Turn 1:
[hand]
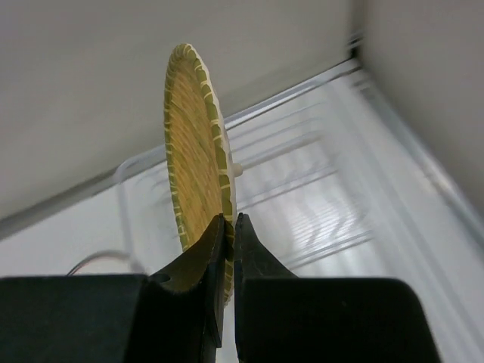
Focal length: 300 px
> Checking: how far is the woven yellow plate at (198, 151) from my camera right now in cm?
Approximately 20.1 cm
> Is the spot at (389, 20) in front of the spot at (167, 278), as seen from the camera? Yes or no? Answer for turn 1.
No
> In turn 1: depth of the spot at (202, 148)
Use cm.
Approximately 19.3 cm
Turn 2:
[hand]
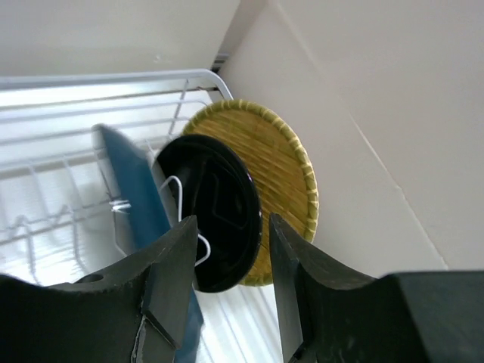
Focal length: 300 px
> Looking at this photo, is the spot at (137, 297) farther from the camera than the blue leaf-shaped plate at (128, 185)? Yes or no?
No
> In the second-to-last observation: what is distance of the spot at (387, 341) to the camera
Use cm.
Approximately 2.9 cm
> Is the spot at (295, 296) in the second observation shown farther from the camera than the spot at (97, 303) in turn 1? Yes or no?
Yes
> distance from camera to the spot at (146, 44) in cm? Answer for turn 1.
Approximately 39.0 cm
